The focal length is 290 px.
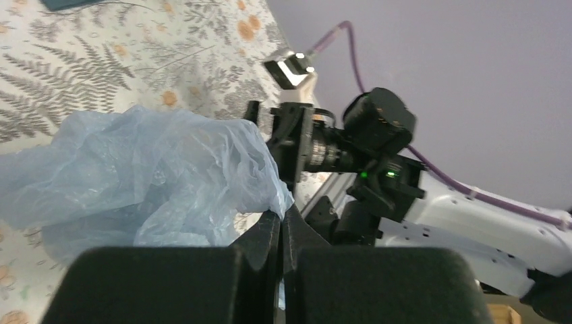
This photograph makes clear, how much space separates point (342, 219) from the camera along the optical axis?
47.4 centimetres

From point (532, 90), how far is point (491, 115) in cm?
7.4

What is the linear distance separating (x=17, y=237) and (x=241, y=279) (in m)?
0.330

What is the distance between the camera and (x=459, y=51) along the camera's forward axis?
554 mm

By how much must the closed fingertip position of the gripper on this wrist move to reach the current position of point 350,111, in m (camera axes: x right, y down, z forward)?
(0.075, -0.081, 0.187)

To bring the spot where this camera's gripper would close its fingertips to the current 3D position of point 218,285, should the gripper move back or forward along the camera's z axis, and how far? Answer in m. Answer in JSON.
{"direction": "back", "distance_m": 0.117}

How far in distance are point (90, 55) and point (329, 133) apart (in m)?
0.295

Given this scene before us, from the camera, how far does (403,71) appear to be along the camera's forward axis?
620mm

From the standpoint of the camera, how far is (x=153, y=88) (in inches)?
15.19

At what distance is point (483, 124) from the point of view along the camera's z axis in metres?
0.594

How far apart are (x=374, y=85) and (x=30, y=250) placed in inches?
25.40

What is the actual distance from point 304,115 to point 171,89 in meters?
0.232

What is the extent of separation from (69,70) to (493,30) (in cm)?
65.4

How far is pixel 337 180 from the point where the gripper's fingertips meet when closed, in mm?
537

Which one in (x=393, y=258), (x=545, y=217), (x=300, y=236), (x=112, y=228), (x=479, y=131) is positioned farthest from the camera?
(x=479, y=131)

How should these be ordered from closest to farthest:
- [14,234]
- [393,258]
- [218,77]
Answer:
1. [393,258]
2. [14,234]
3. [218,77]

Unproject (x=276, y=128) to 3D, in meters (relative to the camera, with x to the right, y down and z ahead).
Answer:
(-0.013, -0.044, 0.348)

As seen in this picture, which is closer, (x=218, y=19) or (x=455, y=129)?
(x=218, y=19)

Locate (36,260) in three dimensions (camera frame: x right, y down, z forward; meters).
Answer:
(-0.232, 0.089, 0.266)

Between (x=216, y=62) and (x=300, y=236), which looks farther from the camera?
(x=216, y=62)

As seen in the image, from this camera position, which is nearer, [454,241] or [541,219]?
[541,219]

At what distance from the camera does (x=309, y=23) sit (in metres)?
0.662

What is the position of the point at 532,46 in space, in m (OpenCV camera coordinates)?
(0.423, -0.205, 0.495)

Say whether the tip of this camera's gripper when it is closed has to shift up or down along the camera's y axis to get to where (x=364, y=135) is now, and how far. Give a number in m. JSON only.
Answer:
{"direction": "up", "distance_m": 0.052}

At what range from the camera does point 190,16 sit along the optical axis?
45.7 centimetres

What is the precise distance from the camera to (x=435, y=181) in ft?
1.169

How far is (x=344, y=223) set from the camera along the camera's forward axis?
462mm
